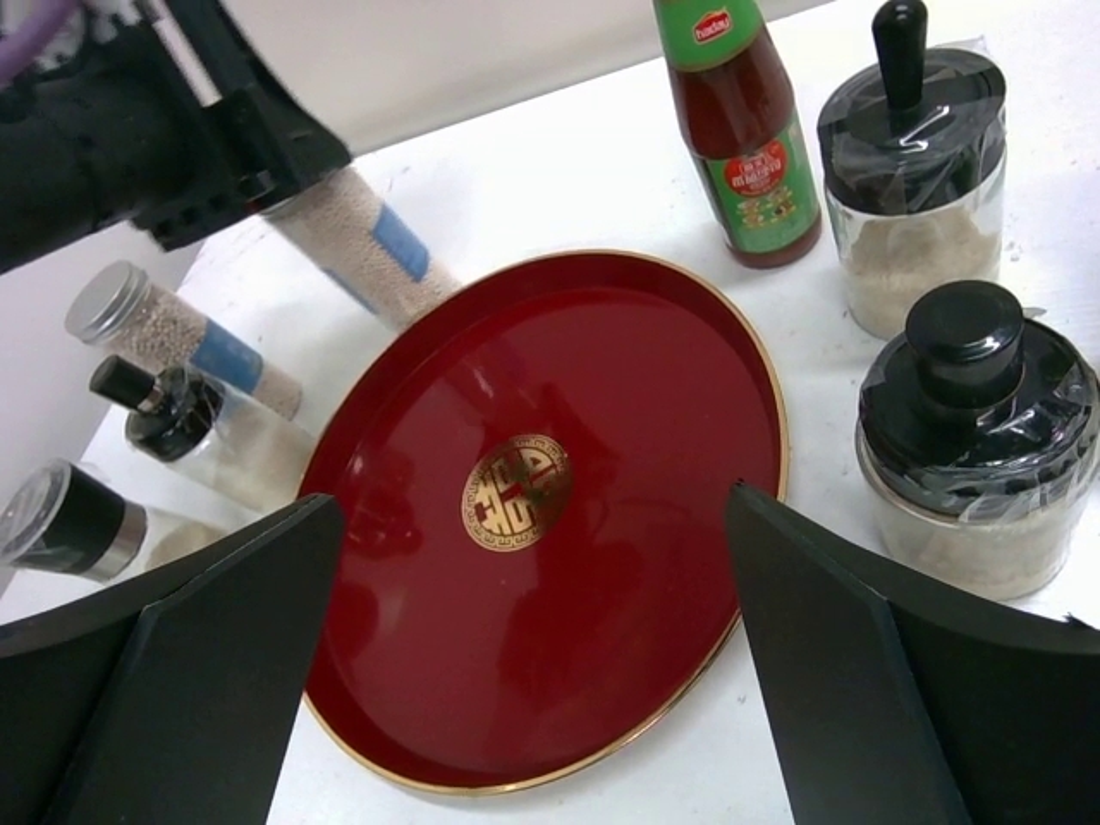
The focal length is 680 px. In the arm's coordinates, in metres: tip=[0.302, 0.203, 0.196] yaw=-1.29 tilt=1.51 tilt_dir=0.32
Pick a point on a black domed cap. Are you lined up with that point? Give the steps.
Black domed cap: at (965, 330)
Going straight down, the gripper lands at: (743, 685)
Offset right in the image ≈ 0.098 m
Offset up in the image ≈ 0.038 m
Image right, in the arm's axes = (cos(yaw), sin(yaw)) = (cos(-1.29), sin(-1.29)) = (0.277, -0.961)
Image up, in the arm's axes = (-sin(yaw), cos(yaw)) = (0.961, 0.277)
Move = offset right × image right + offset up × image up = 0.098 × (0.277, -0.961) + 0.038 × (0.961, 0.277) = (0.064, -0.084) m
Target = tip + move = (0.302, 0.203) + (0.064, -0.084) = (0.366, 0.119) m
Length of the move = √(0.064² + (-0.084)²) = 0.106 m
Lined up (within 0.02 m)? 0.106 ≥ 0.02, so no
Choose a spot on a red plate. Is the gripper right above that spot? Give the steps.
Red plate: at (533, 463)
Going straight down, the gripper lands at: (743, 685)
Offset right in the image ≈ -0.095 m
Offset up in the image ≈ 0.130 m
Image right, in the arm's axes = (cos(yaw), sin(yaw)) = (cos(-1.29), sin(-1.29)) = (0.277, -0.961)
Image up, in the arm's axes = (-sin(yaw), cos(yaw)) = (0.961, 0.277)
Move = offset right × image right + offset up × image up = -0.095 × (0.277, -0.961) + 0.130 × (0.961, 0.277) = (0.099, 0.127) m
Target = tip + move = (0.302, 0.203) + (0.099, 0.127) = (0.401, 0.330) m
Length of the move = √(0.099² + 0.127²) = 0.161 m
Lined up (within 0.02 m)? 0.161 ≥ 0.02, so no
